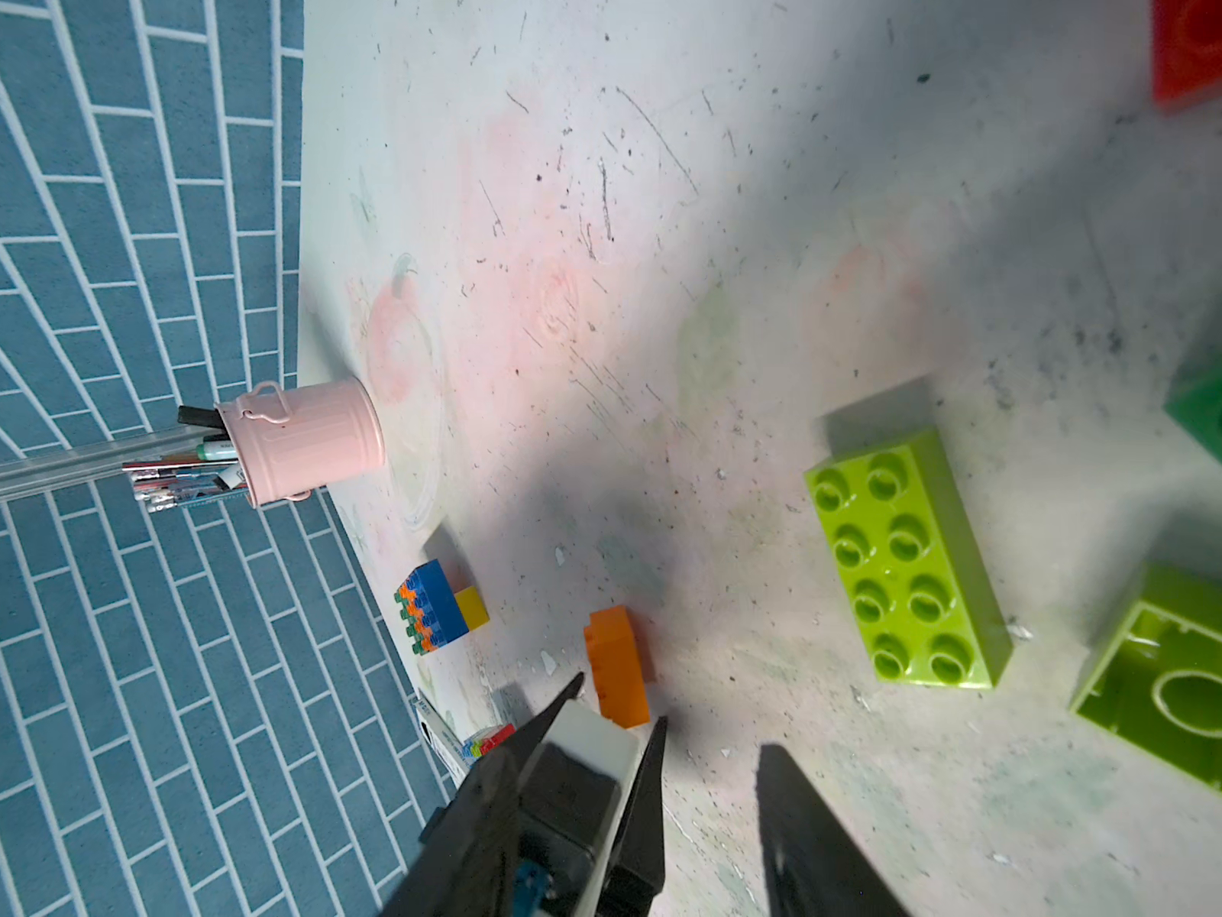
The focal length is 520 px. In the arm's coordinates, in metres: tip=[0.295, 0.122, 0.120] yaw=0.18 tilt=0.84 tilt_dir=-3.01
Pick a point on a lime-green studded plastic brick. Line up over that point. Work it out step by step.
Lime-green studded plastic brick: at (888, 504)
Going straight down, the gripper lands at: (860, 569)
Error right in the image ≈ 0.004 m
Error up in the image ≈ 0.022 m
Image right, in the arm's axes = (cos(yaw), sin(yaw)) = (cos(0.18), sin(0.18)) = (0.984, 0.179)
Image up, in the arm's axes = (-sin(yaw), cos(yaw)) = (-0.179, 0.984)
Move = error right × image right + error up × image up = 0.004 × (0.984, 0.179) + 0.022 × (-0.179, 0.984) = (0.000, 0.022) m
Target = tip + move = (0.295, 0.122) + (0.000, 0.022) = (0.295, 0.144) m
Length of the move = √(0.000² + 0.022²) = 0.022 m
Lined up before the move (within 0.02 m)? 0.022 ≥ 0.02, so no
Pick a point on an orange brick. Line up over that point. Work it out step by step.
Orange brick: at (609, 632)
Going straight down, the gripper lands at: (860, 569)
Error right in the image ≈ -0.120 m
Error up in the image ≈ -0.103 m
Image right, in the arm's axes = (cos(yaw), sin(yaw)) = (cos(0.18), sin(0.18)) = (0.984, 0.179)
Image up, in the arm's axes = (-sin(yaw), cos(yaw)) = (-0.179, 0.984)
Move = error right × image right + error up × image up = -0.120 × (0.984, 0.179) + (-0.103) × (-0.179, 0.984) = (-0.100, -0.123) m
Target = tip + move = (0.295, 0.122) + (-0.100, -0.123) = (0.195, -0.001) m
Length of the move = √((-0.100)² + (-0.123)²) = 0.159 m
Lined up before the move (within 0.02 m)? 0.159 ≥ 0.02, so no
